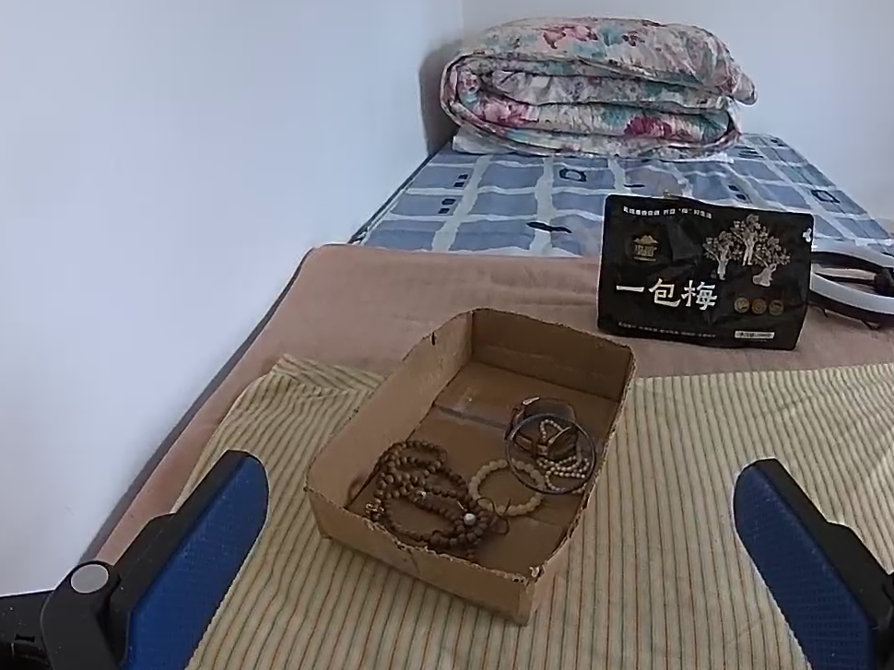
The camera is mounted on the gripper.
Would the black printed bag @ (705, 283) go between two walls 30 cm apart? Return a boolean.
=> True
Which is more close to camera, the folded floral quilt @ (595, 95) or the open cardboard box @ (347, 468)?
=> The open cardboard box.
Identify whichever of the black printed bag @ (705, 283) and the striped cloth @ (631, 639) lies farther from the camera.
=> The black printed bag.
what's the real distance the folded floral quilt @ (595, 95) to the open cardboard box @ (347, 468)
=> 110.8 cm.
